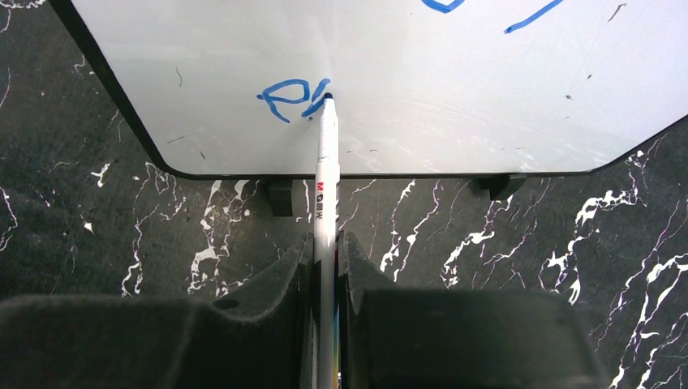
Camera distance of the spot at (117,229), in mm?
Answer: 225 millimeters.
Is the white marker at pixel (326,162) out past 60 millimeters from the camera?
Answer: Yes.
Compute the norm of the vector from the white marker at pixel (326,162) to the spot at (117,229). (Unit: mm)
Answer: 166 millimeters.
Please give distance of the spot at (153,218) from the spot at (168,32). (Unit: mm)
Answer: 145 millimeters.
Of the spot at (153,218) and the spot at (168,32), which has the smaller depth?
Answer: The spot at (168,32).
